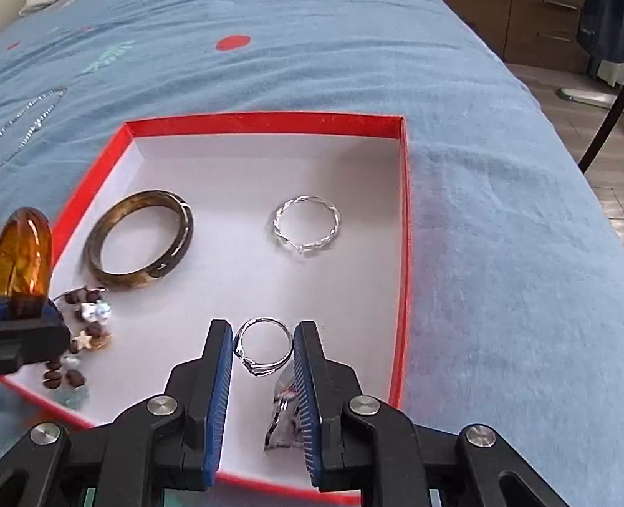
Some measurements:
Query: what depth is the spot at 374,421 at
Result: 7.7 centimeters or so.
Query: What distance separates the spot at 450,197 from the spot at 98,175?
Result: My estimate is 23.3 centimeters.
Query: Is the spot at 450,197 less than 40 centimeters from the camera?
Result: Yes.
